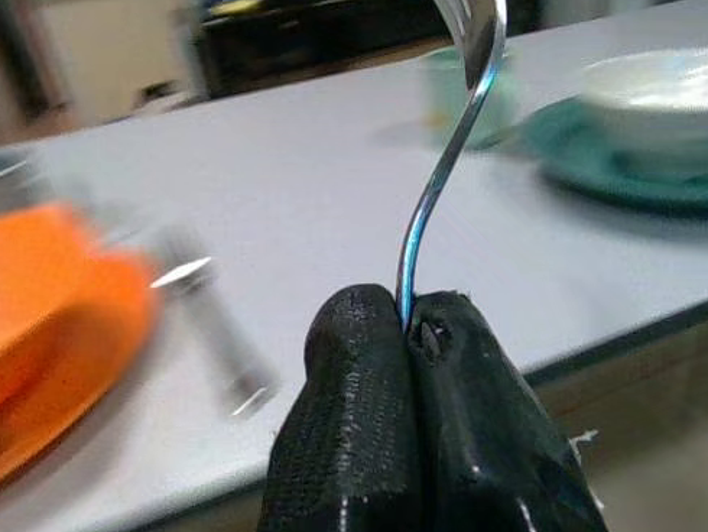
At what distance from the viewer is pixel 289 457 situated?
63mm

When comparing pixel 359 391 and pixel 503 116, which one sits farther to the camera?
pixel 503 116

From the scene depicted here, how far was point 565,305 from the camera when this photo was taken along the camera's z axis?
29.1cm

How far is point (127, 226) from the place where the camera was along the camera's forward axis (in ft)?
1.420

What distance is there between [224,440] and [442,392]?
19.6 cm

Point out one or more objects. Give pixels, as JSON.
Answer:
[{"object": "fork", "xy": [484, 36]}]

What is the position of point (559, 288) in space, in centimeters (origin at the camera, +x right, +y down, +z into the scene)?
(10.6, 1.2, 30.4)

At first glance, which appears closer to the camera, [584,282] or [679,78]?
[584,282]

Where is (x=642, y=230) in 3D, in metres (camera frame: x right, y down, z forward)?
(0.165, -0.020, 0.340)

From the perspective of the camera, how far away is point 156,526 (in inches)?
8.57

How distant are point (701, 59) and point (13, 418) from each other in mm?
468

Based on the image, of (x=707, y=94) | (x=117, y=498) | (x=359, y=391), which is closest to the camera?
(x=359, y=391)

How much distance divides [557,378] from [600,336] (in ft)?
0.093

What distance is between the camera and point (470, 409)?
0.210ft

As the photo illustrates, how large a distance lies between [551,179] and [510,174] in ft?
0.096

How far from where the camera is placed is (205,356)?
0.949ft

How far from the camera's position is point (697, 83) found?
0.413 meters

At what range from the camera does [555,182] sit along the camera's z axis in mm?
403
